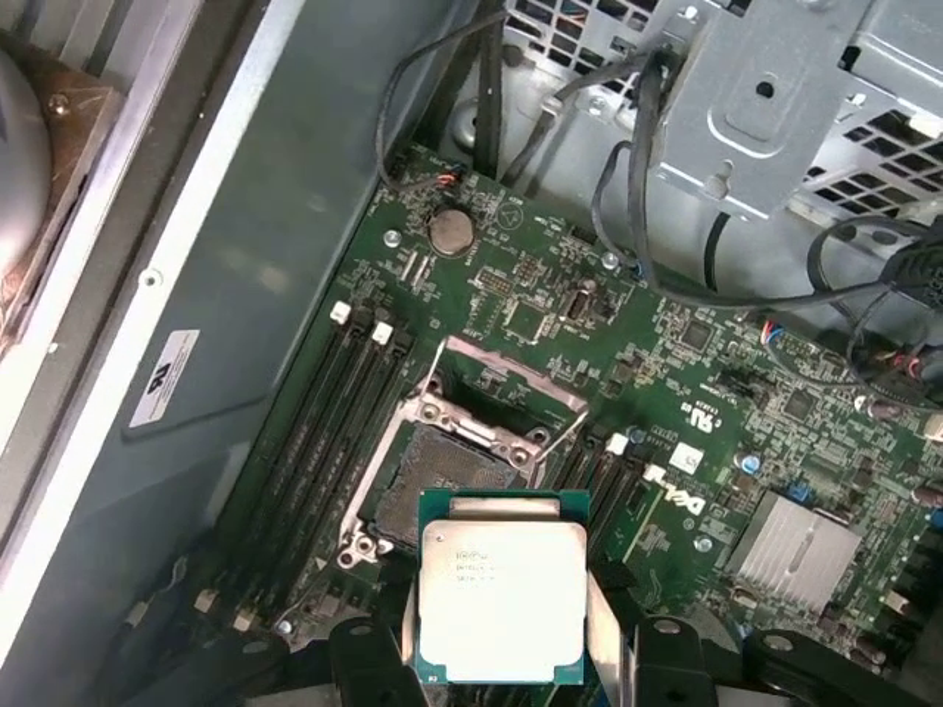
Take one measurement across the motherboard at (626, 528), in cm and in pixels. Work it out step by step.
Actual size: about 32.5 cm
Edge pixels: (290, 368), (900, 660)
Apparent size = sqrt((900 - 290)^2 + (660 - 368)^2) = 676 px
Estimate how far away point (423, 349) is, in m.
0.277
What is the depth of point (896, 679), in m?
0.271
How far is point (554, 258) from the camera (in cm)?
27.3
